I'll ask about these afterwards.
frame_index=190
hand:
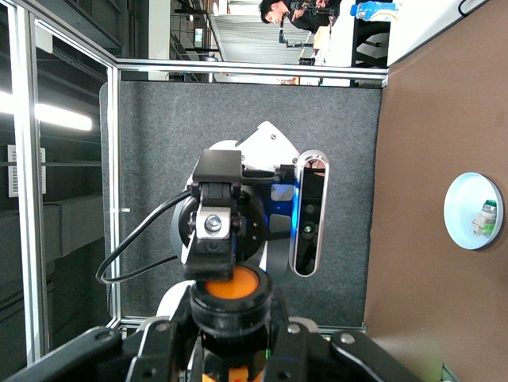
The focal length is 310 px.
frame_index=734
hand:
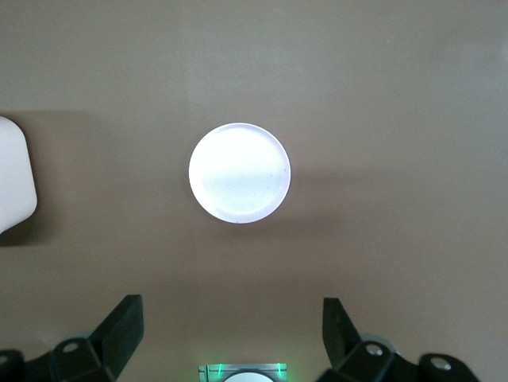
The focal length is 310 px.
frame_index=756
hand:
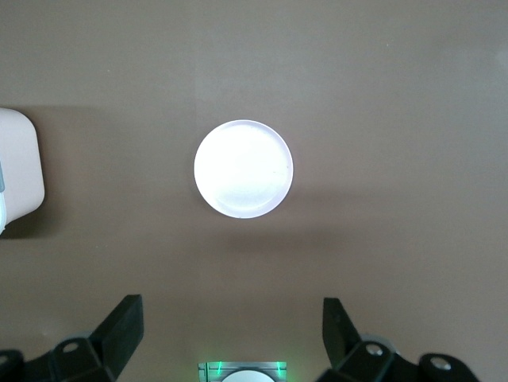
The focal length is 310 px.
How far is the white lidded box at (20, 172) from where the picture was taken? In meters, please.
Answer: Around 0.52 m
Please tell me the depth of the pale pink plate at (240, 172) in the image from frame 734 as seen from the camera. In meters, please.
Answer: Around 0.57 m
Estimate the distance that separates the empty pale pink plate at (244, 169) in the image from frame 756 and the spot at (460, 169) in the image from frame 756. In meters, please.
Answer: Around 0.42 m
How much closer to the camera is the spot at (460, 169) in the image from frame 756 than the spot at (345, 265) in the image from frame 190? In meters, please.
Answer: 0.88 m
